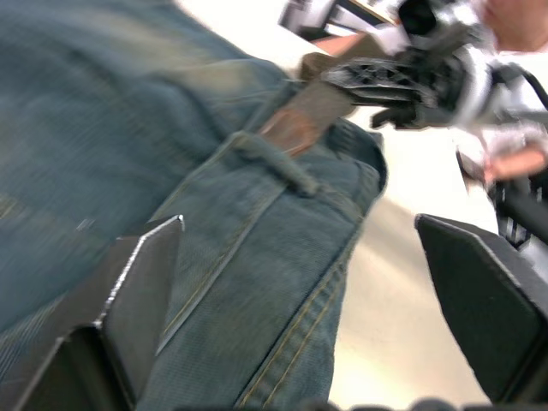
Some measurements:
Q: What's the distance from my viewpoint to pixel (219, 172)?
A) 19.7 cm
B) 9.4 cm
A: A) 19.7 cm
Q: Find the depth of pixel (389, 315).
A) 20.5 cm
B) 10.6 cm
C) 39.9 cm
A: A) 20.5 cm
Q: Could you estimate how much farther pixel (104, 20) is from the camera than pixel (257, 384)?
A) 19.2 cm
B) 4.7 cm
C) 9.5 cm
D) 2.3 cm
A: A) 19.2 cm
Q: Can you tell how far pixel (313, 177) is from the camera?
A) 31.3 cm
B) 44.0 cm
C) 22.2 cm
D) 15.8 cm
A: C) 22.2 cm
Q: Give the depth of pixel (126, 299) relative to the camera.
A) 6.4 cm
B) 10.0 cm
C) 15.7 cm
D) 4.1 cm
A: A) 6.4 cm
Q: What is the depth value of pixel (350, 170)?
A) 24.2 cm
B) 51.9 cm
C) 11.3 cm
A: A) 24.2 cm
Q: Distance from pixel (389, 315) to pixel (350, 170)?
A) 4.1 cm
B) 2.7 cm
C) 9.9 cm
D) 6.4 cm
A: C) 9.9 cm
